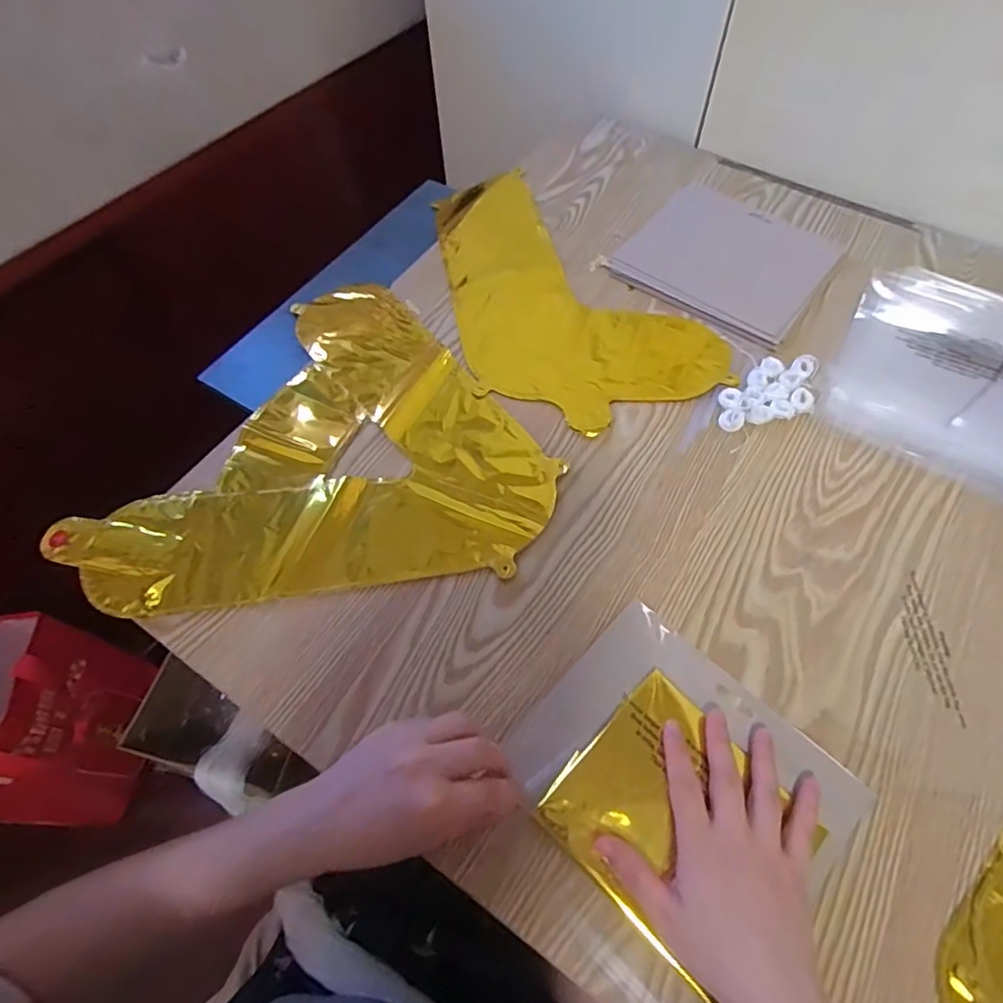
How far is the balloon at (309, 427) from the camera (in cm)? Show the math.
Edge pixels: (98, 611), (421, 321)
Physical size: about 39.5 cm
Apparent size = sqrt((421 - 98)^2 + (611 - 321)^2) = 434 px
Focal length: about 570 px
Distance from the camera = focal length * physical size / apparent size = 570 * 39.5 / 434 = 51.9 cm
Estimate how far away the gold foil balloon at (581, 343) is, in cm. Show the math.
Edge pixels: (442, 201), (688, 400)
Physical size: about 33.6 cm
Apparent size = sqrt((688 - 442)^2 + (400 - 201)^2) = 316 px
Distance from the camera = focal length * physical size / apparent size = 570 * 33.6 / 316 = 60.6 cm
